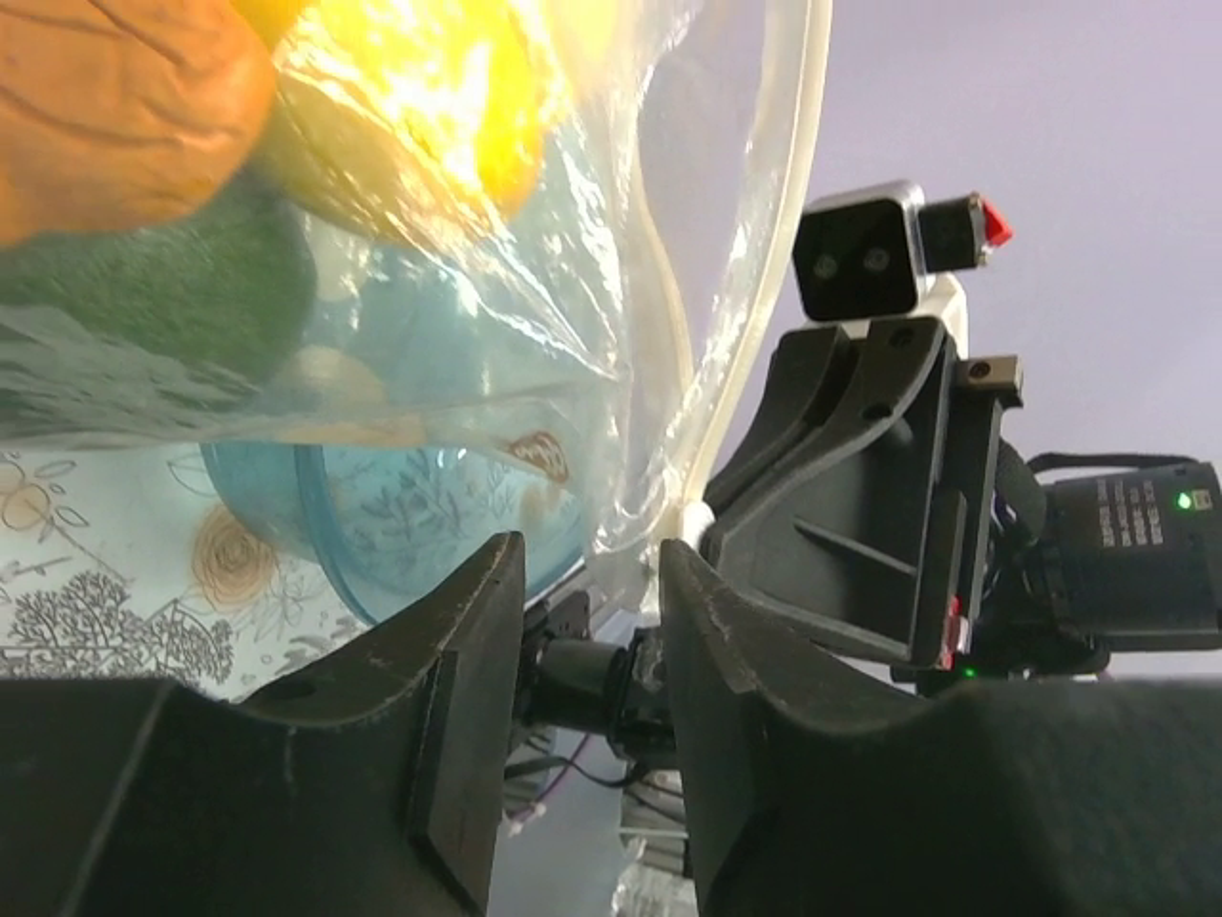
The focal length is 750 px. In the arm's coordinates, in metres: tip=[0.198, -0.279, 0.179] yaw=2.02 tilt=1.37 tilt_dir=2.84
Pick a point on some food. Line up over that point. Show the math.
Food: at (138, 100)
Spot straight below the gripper: (11, 518)
Gap right in the picture ≈ -0.074 m, ignoring height (the point only appears right of the landing spot because of the viewpoint)
Gap up in the picture ≈ 0.063 m
Picture right, in the arm's axes = (cos(yaw), sin(yaw)) = (cos(2.02), sin(2.02)) = (-0.434, 0.901)
Picture up, in the arm's axes = (-sin(yaw), cos(yaw)) = (-0.901, -0.434)
Move = gap right × picture right + gap up × picture up = -0.074 × (-0.434, 0.901) + 0.063 × (-0.901, -0.434) = (-0.025, -0.094) m
Goal = tip + move = (0.198, -0.279) + (-0.025, -0.094) = (0.173, -0.373) m
Distance to move = √((-0.025)² + (-0.094)²) = 0.097 m
Lined up already (within 0.02 m)? 0.097 ≥ 0.02, so no
